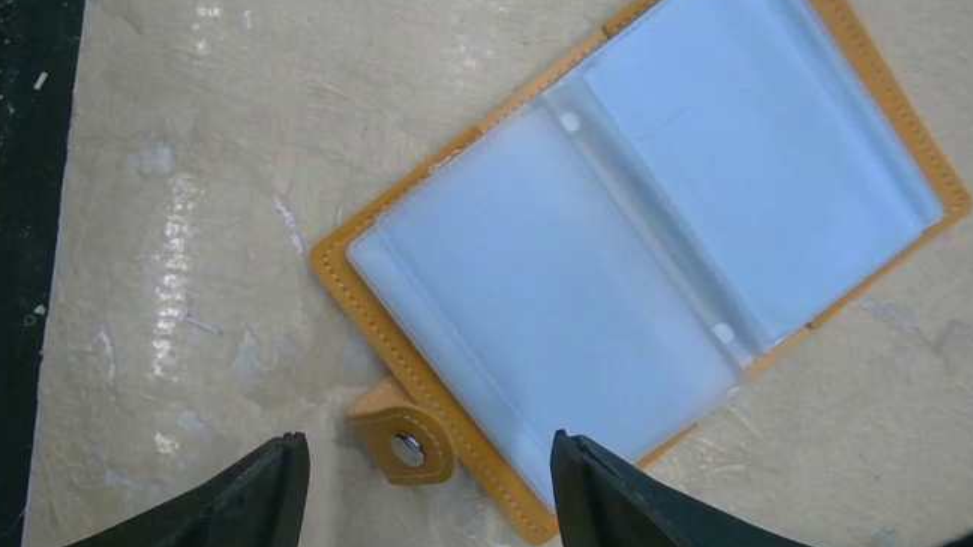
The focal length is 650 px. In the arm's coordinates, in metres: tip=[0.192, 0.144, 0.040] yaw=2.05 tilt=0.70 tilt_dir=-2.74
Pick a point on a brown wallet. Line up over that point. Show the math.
Brown wallet: at (411, 421)
Going straight down, the gripper lands at: (427, 458)
Error right in the picture ~ -0.004 m
Error up in the picture ~ 0.009 m
Picture right, in the arm's axes = (cos(yaw), sin(yaw)) = (cos(2.05), sin(2.05)) = (-0.461, 0.887)
Picture up, in the arm's axes = (-sin(yaw), cos(yaw)) = (-0.887, -0.461)
Move = error right * picture right + error up * picture up = -0.004 * (-0.461, 0.887) + 0.009 * (-0.887, -0.461) = (-0.006, -0.008) m
Target = tip + move = (0.192, 0.144) + (-0.006, -0.008) = (0.186, 0.136) m
Distance to move = sqrt((-0.006)**2 + (-0.008)**2) = 0.010 m
Already lined up (within 0.02 m)? 0.010 < 0.02, so yes
